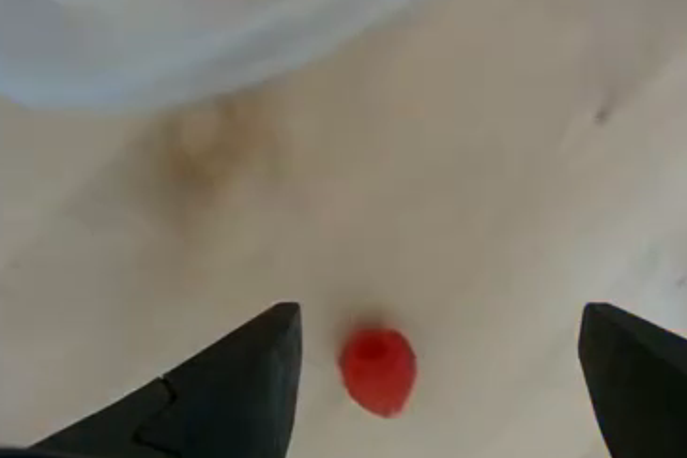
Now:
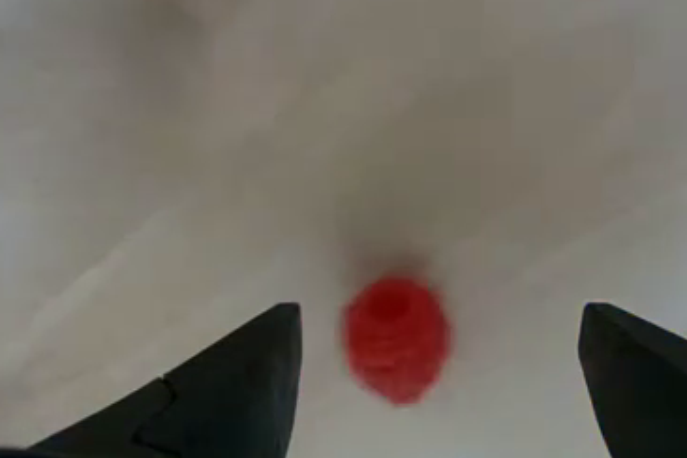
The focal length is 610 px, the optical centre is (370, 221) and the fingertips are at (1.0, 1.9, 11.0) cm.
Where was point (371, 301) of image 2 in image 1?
[358, 348]
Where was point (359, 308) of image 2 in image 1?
[349, 353]
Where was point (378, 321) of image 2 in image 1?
[365, 361]
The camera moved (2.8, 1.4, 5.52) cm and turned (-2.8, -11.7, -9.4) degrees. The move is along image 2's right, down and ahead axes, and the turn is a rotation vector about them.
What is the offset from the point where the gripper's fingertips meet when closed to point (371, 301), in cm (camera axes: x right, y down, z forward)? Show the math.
Match in image 1: (358, 348)
Lens distortion: small
With the camera's turn undone = (358, 348) rotated by (2.8, 11.7, 9.4) degrees = (464, 325)
Parallax in x = 464 - 371 = 93 px
Pixels from centre = 464 - 370 = 94 px
Depth = (focal length * move right - pixels from centre * move ahead) / parallax = (610 * 2.8 - 94 * 5.52) / 93 = (1708 - 518.88) / 93 = 1189.12 / 93 = 12.8 cm
Right of the camera = (x - centre x) * depth / focal length = (371 - 370) * 12.8 / 610 = 0.0 cm
Down from the camera = (y - centre y) * depth / focal length = (301 - 221) * 12.8 / 610 = 1.7 cm
From the fingertips = (right, down, depth) - fingertips = (0.0, 1.7, 12.8) - (1.0, 1.9, 11.0) = (-1.0, -0.2, 1.8) cm
Is that point where the fingertips would close? no
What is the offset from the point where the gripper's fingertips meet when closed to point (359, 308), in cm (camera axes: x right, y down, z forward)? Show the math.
Match in image 1: (349, 353)
Lens distortion: small
With the camera's turn undone = (349, 353) rotated by (2.8, 11.7, 9.4) degrees = (455, 328)
Parallax in x = 455 - 359 = 96 px
Pixels from centre = 455 - 370 = 85 px
Depth = (focal length * move right - pixels from centre * move ahead) / parallax = (610 * 2.8 - 85 * 5.52) / 96 = (1708 - 469.2) / 96 = 1238.8 / 96 = 12.9 cm
Right of the camera = (x - centre x) * depth / focal length = (359 - 370) * 12.9 / 610 = -0.2 cm
Down from the camera = (y - centre y) * depth / focal length = (308 - 221) * 12.9 / 610 = 1.8 cm
From the fingertips = (right, down, depth) - fingertips = (-0.2, 1.8, 12.9) - (1.0, 1.9, 11.0) = (-1.2, -0.1, 1.9) cm
Is that point where the fingertips would close? no
